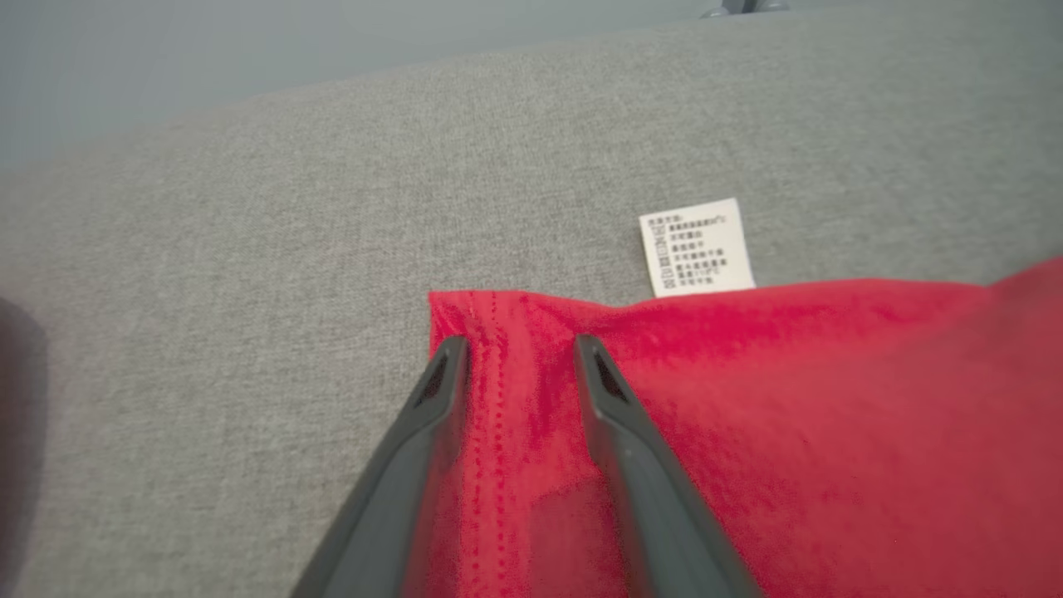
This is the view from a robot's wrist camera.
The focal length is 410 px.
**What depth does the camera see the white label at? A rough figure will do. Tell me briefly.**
Measured from the camera, the white label is 11 cm away.

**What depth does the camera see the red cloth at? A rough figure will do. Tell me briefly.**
Measured from the camera, the red cloth is 9 cm away.

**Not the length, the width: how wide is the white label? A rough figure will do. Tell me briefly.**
From the image, the width of the white label is estimated at 3 cm.

